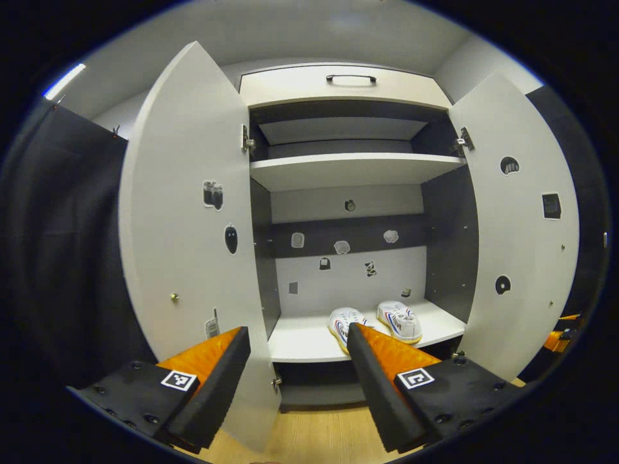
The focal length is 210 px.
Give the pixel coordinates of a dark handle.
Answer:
[351, 76]

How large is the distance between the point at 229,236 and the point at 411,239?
1.925 ft

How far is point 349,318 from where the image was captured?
491 mm

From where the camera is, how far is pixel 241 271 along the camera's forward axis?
1.016 ft

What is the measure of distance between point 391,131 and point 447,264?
48.8 centimetres

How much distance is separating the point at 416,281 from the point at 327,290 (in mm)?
322

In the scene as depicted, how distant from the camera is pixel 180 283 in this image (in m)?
0.153

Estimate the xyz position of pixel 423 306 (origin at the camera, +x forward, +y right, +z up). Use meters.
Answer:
(0.558, 0.377, -0.271)

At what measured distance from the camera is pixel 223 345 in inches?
4.06

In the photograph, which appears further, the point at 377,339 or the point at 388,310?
the point at 388,310

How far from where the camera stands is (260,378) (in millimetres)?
298

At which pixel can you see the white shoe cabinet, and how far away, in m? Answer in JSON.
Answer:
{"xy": [346, 171], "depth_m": 0.456}

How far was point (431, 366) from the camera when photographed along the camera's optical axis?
0.066m

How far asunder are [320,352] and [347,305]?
278mm

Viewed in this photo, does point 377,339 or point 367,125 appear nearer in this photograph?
point 377,339

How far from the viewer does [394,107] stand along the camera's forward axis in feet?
1.284

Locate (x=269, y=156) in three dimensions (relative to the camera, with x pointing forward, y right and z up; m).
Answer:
(0.636, -0.131, 0.288)

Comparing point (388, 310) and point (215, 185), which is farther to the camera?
point (388, 310)

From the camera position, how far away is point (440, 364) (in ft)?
0.213
